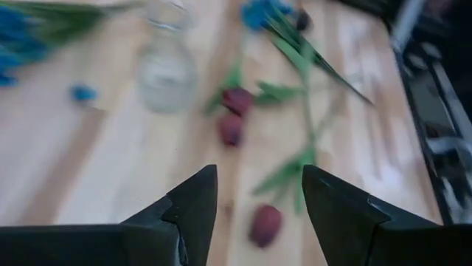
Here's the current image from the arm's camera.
* **the dark red rosebud at column 265, row 223 distance along gripper axis (centimetres):** 12.0
* **the dark red rosebud at column 265, row 223 L/R of the jaws:** right
* **Vertical direction from the gripper's centerline to the dark red rosebud at column 265, row 223 in wrist view:** down
